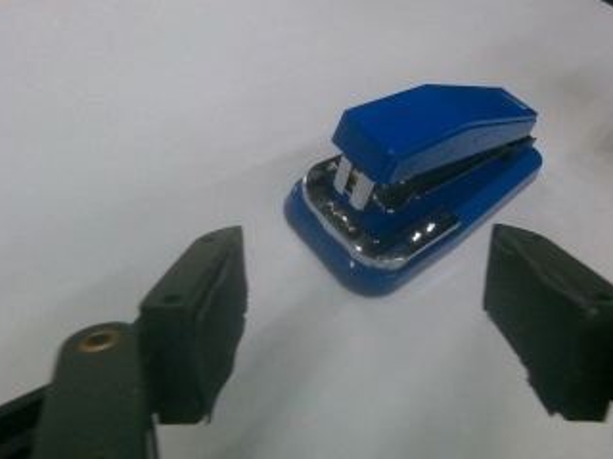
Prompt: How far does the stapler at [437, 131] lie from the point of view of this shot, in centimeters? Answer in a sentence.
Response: In this image, the depth of the stapler at [437, 131] is roughly 13.1 cm.

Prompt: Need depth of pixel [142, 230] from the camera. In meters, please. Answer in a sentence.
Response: The depth of pixel [142, 230] is 0.152 m.

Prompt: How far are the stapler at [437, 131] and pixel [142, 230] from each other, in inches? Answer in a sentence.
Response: distance from the stapler at [437, 131] to pixel [142, 230] is roughly 4.2 in

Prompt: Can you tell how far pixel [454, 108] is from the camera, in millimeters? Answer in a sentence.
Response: Measured from the camera, pixel [454, 108] is 141 mm away.

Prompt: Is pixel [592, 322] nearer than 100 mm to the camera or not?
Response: yes

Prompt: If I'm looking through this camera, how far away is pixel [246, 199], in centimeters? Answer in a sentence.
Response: Seen from the camera, pixel [246, 199] lies at a depth of 16.9 cm.

